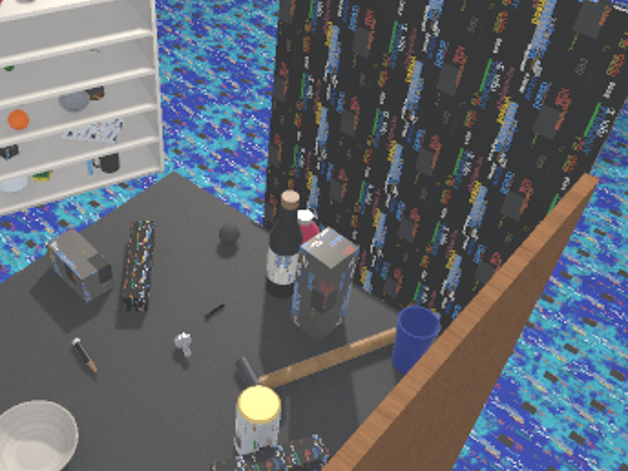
Point (137, 282) appears at a camera distance of 4 ft.
From where the picture was taken, point (103, 287) is about 4 ft away.
The camera depth at the cup located at (409, 344) is 4 ft.
Of the two, the bottle located at (283, 249) and point (50, 404), the farther is the bottle located at (283, 249).
As the crow flies, the box located at (79, 265) to point (50, 404) is 1 ft.
